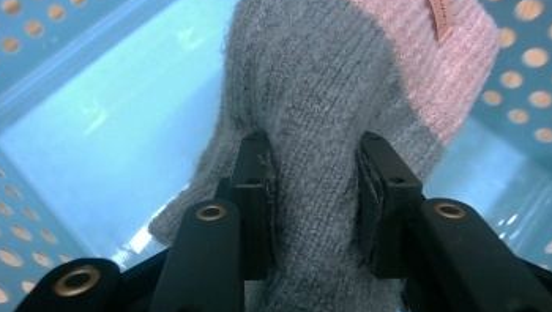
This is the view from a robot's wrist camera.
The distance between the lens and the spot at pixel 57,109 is 21 cm.
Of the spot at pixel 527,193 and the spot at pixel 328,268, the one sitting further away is the spot at pixel 527,193.
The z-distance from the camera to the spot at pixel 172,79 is 21 cm.
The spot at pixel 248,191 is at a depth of 8 cm.
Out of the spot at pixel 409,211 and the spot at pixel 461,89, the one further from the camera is the spot at pixel 461,89.
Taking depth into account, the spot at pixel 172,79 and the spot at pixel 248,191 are 15 cm apart.
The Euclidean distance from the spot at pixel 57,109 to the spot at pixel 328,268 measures 19 cm.
